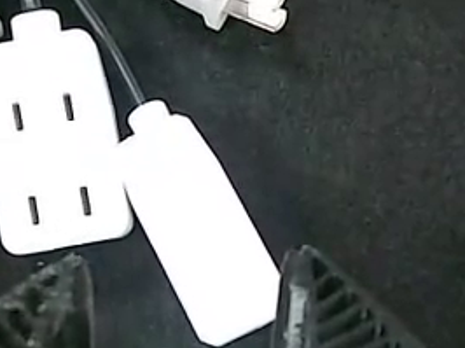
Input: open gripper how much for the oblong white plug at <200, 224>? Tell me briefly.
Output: Somewhere near 21 mm.
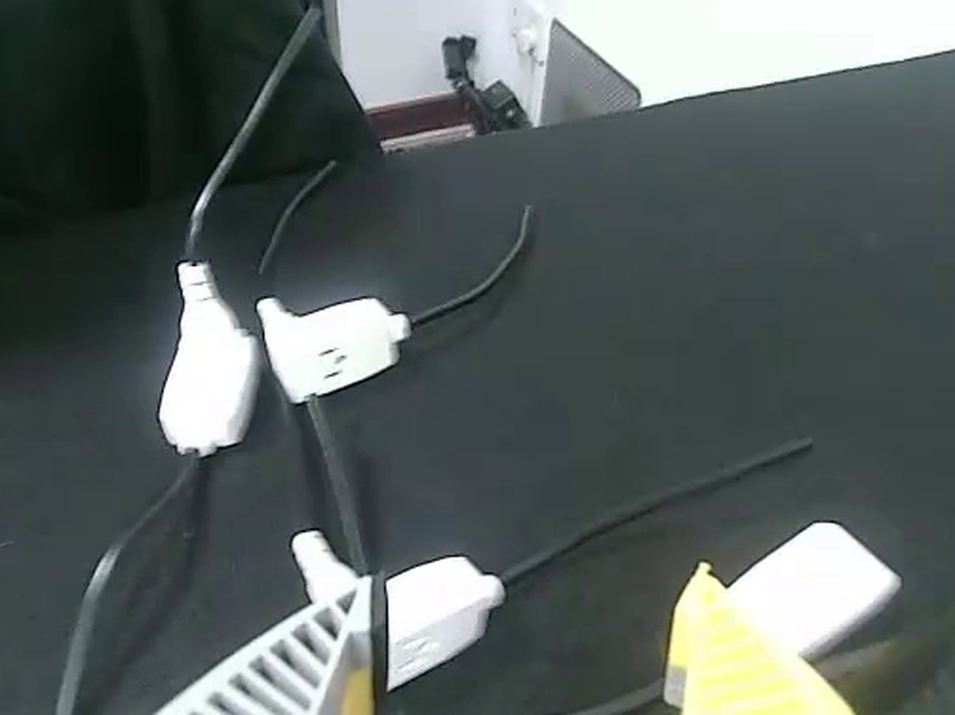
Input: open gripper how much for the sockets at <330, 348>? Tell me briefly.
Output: Somewhere near 33 mm.
